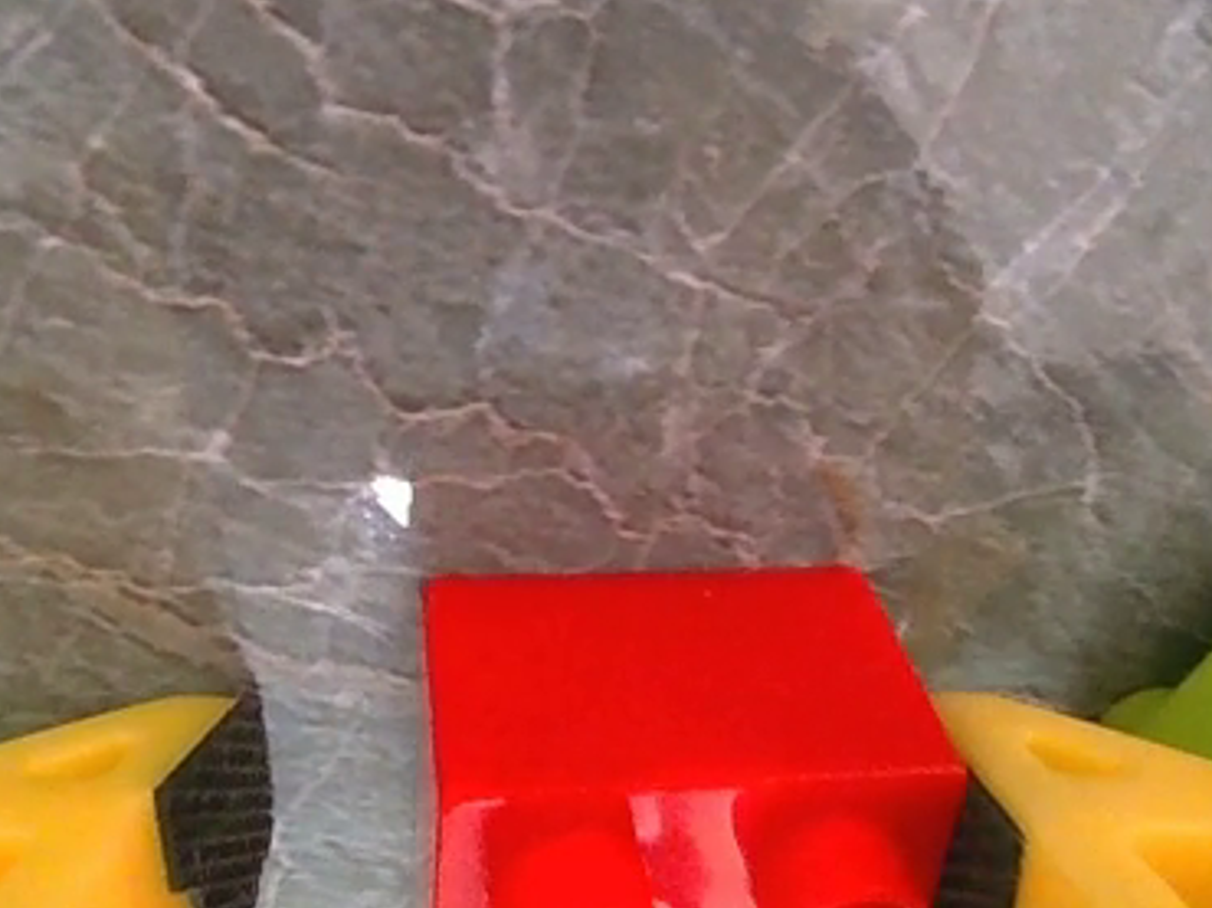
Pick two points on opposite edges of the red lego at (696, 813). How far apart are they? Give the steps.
True span ≈ 3.2 cm
Edge pixels: (438, 815), (959, 812)
Span in pixels = √((959 - 438)² + (815 - 812)²) = 521 px
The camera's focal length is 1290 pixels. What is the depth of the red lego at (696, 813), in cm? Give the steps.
Depth = focal length · true span / span in pixels = 1290 · 3.2 / 521 = 7.9 cm
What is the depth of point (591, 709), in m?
0.08
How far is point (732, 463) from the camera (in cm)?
8.7
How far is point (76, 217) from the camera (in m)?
0.07
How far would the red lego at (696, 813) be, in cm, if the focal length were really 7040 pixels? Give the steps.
Depth = focal length · true span / span in pixels = 7040 · 3.2 / 521 = 43.2 cm
